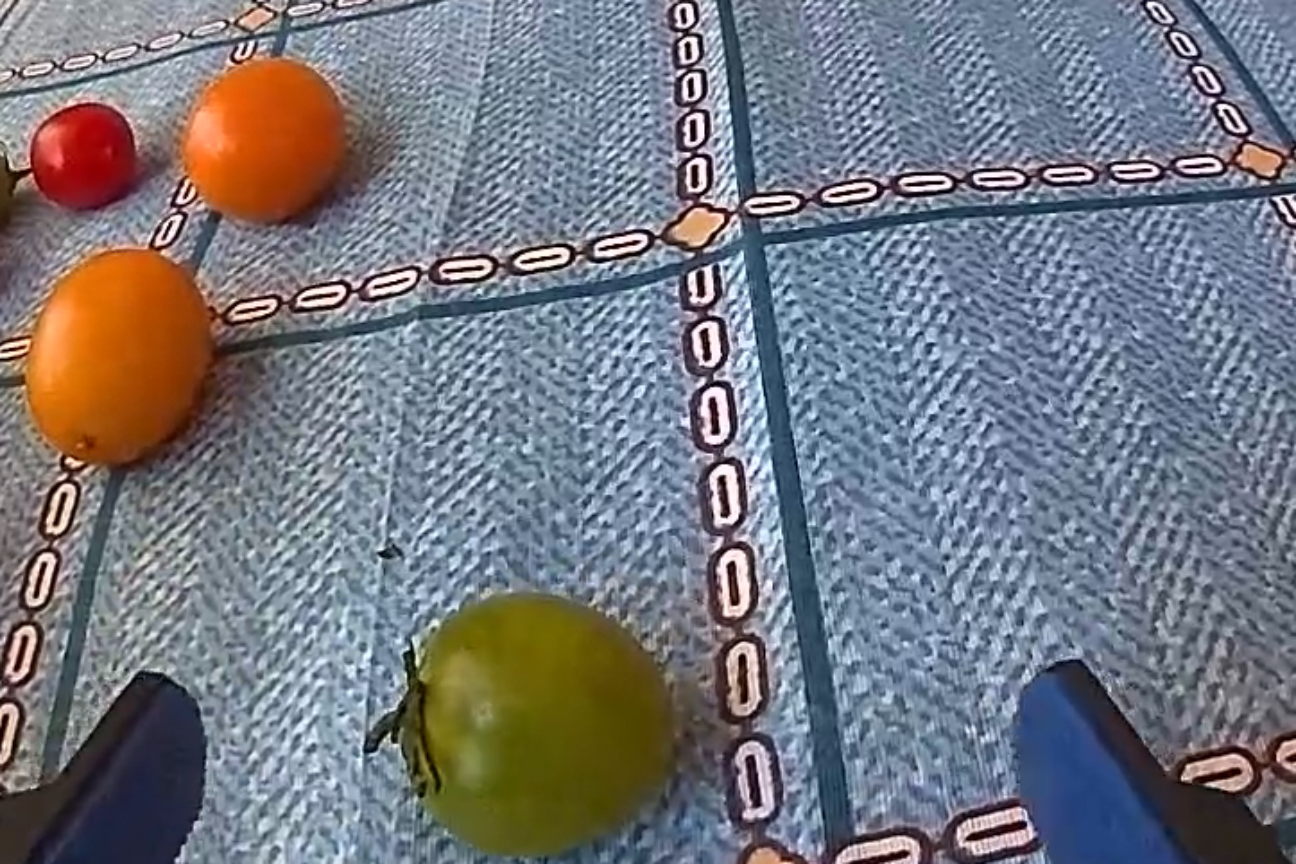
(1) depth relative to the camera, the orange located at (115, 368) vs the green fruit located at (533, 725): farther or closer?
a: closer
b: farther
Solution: b
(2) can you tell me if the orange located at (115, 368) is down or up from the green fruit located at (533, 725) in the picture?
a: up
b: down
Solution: a
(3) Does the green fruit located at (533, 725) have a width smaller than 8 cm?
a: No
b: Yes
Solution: b
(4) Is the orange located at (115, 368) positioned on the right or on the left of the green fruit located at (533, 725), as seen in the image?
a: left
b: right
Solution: a
